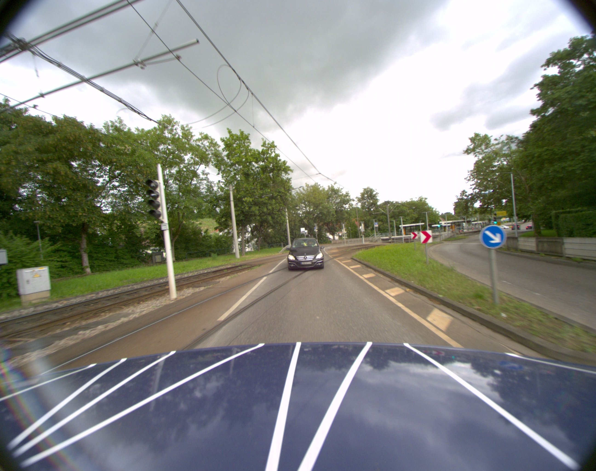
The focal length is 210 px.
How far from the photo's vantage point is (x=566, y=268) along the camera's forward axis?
867 cm

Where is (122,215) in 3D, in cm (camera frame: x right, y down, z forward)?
(-1281, -159, 1518)

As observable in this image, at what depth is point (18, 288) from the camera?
22.8 feet

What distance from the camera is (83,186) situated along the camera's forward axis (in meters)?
14.1

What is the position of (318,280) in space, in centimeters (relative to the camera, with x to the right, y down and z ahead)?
(82, 183, 906)

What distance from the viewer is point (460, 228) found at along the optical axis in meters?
49.5

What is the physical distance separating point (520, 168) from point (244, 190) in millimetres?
19449

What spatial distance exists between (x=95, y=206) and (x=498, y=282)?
21908 mm

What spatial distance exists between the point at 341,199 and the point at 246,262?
36.2 metres

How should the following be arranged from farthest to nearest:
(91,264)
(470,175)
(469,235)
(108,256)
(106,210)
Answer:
(469,235)
(470,175)
(108,256)
(91,264)
(106,210)

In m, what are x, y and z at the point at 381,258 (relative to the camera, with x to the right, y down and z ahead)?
(4.93, 1.26, 12.56)

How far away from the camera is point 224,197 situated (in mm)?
21661

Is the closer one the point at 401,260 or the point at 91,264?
the point at 401,260

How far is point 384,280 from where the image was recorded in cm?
766

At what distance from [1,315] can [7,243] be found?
374 cm

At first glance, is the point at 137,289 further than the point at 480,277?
Yes

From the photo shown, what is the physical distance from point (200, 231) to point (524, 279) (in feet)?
98.0

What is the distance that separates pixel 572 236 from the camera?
14.2 meters

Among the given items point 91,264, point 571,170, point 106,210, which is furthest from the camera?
point 91,264

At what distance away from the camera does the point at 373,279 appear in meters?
8.48

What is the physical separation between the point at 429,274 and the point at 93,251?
23157 mm

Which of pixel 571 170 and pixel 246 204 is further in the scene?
pixel 246 204

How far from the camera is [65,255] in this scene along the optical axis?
49.9ft
